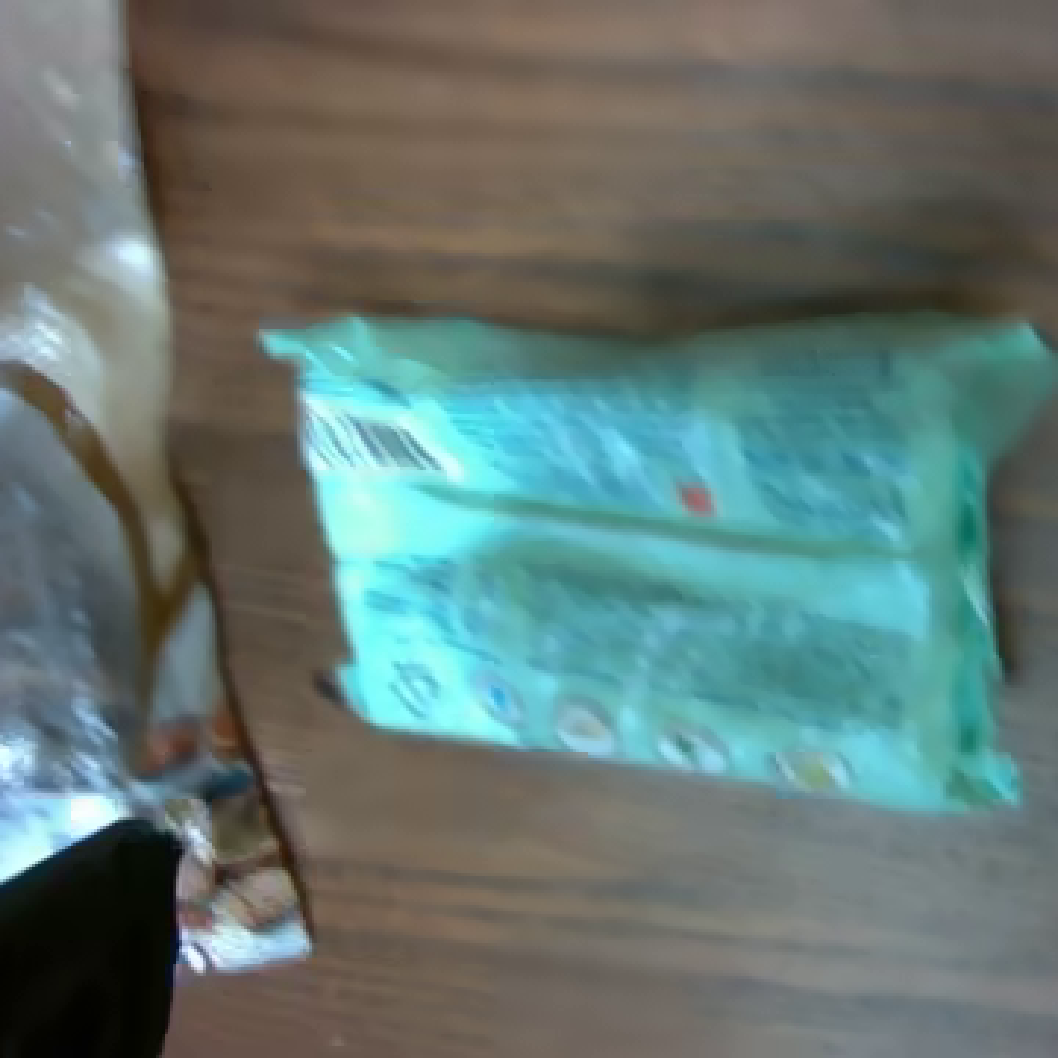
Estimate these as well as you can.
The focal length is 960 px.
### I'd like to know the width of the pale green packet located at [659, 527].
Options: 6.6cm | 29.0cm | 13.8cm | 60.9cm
6.6cm

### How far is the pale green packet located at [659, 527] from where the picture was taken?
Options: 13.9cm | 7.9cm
13.9cm

